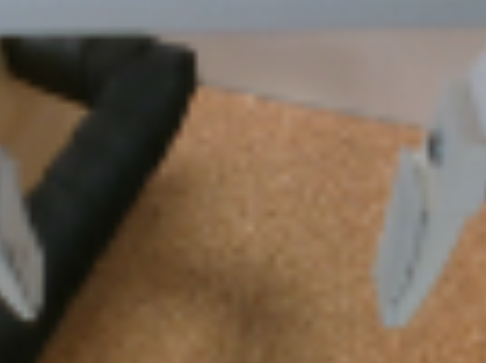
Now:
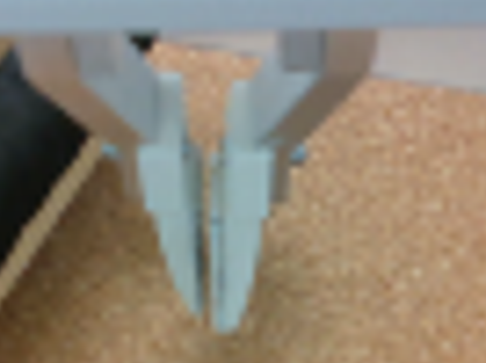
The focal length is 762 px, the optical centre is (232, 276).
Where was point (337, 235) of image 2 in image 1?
[337, 273]
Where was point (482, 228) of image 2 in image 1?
[469, 269]
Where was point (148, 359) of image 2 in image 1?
out of view
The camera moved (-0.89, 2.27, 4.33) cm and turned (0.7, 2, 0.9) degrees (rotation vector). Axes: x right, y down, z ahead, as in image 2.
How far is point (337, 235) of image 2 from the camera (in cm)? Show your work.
Match in image 1: (337, 273)
Lens distortion: small
Corrected for the turn = (337, 273) rotated by (-0.7, -2, -0.9) degrees = (310, 281)
Shift in y = 281 - 235 = 46 px
Pixels from centre = 281 - 276 = 5 px
Depth = (focal length * move down - pixels from centre * move ahead) / shift = (762 * 2.27 - 5 * 4.33) / 46 = (1729.74 - 21.65) / 46 = 1708.09 / 46 = 37.1 cm
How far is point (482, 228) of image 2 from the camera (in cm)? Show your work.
Match in image 1: (469, 269)
Lens distortion: small
Corrected for the turn = (469, 269) rotated by (-0.7, -2, -0.9) degrees = (440, 275)
Shift in y = 275 - 228 = 47 px
Pixels from centre = 275 - 276 = -1 px
Depth = (focal length * move down - pixels from centre * move ahead) / shift = (762 * 2.27 - (-1) * 4.33) / 47 = (1729.74 - (-4.33)) / 47 = 1734.07 / 47 = 36.9 cm
